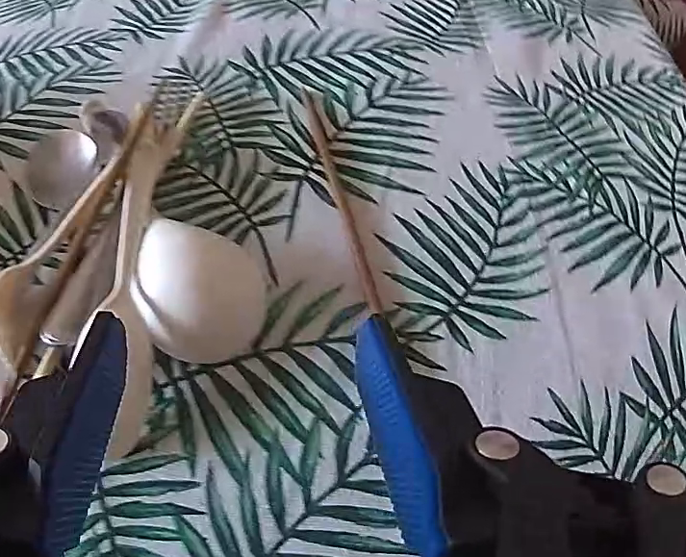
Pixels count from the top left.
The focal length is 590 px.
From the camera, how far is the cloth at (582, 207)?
Around 289 mm
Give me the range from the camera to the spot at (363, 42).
Around 370 mm
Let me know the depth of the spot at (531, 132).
Around 323 mm
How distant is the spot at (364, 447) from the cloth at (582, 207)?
Around 168 mm
